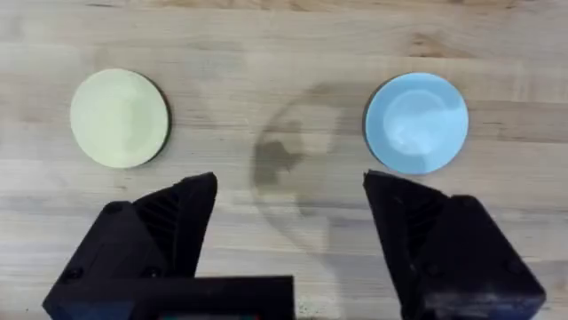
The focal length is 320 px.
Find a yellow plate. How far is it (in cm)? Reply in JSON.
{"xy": [119, 109], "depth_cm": 38.1}
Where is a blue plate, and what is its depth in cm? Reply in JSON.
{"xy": [414, 130], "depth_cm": 37.1}
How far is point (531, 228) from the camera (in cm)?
38.7
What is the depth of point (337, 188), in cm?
38.7
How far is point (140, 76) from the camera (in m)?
0.38
